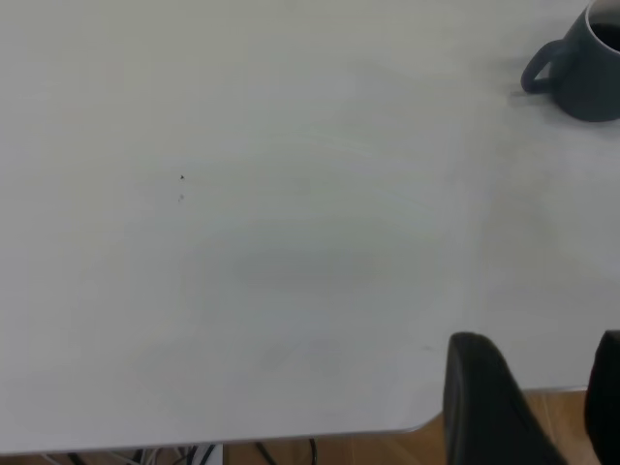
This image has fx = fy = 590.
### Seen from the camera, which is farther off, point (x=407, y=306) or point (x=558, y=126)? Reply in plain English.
The farther one is point (x=558, y=126).

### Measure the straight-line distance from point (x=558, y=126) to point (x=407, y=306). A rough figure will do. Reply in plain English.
Somewhere around 9 inches.

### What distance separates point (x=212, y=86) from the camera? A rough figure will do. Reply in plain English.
That's 23 inches.

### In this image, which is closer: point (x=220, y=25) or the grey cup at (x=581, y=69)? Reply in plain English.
That would be the grey cup at (x=581, y=69).

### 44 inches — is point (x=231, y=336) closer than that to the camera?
Yes

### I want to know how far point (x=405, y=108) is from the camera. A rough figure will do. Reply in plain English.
23 inches from the camera.

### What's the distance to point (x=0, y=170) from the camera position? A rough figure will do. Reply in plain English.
Approximately 22 inches.

